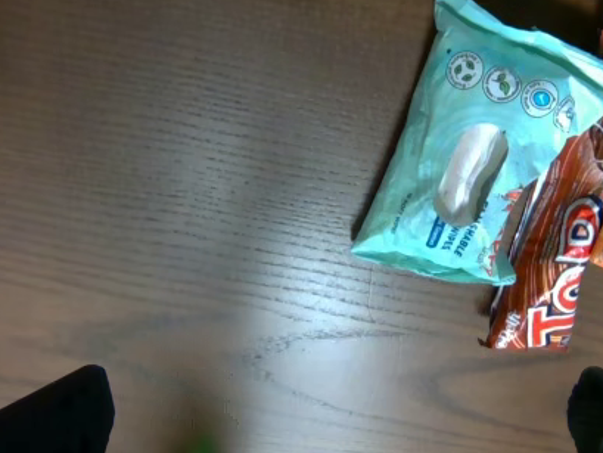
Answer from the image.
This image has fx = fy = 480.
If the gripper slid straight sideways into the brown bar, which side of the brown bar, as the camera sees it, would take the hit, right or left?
left
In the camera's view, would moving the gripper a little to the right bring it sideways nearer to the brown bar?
yes
